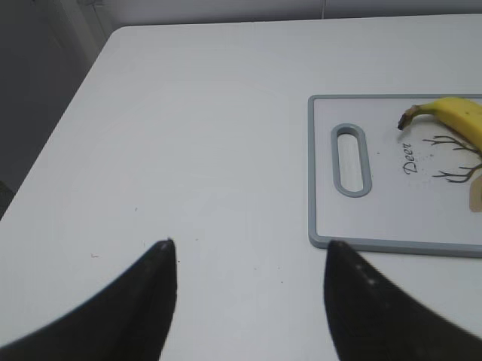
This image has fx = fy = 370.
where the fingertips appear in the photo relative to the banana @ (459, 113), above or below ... below
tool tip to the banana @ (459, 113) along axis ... 12.6 inches
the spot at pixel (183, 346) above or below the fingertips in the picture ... below
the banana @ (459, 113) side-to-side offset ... 9.5 inches right
